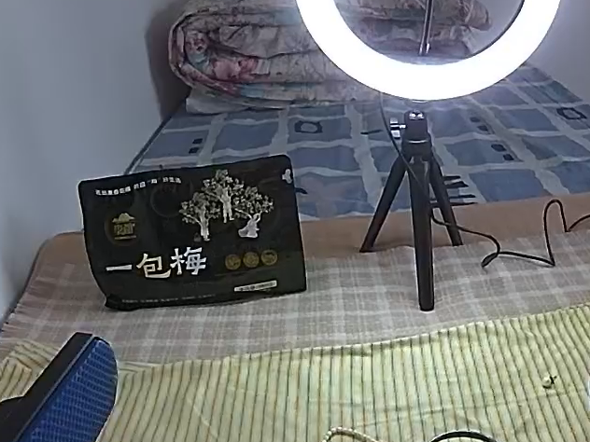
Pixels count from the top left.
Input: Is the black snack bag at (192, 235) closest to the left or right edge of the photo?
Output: left
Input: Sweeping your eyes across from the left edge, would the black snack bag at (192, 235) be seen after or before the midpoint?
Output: before
